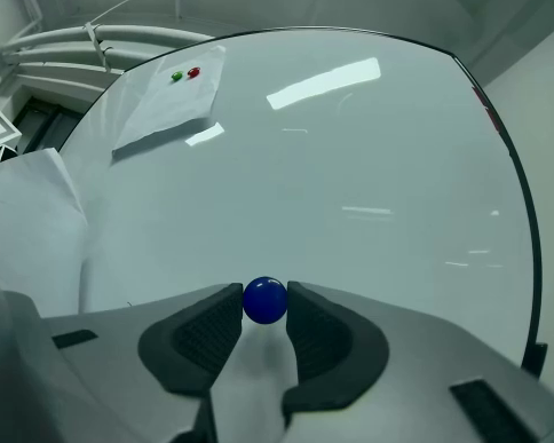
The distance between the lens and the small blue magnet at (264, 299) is 10.2 centimeters.
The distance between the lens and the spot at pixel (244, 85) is 21.2 centimeters.
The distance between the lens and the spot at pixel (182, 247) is 14.6 centimeters.
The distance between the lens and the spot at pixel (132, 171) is 19.4 centimeters.
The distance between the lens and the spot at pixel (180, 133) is 19.9 centimeters.
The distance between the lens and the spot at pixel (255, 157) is 16.6 centimeters.
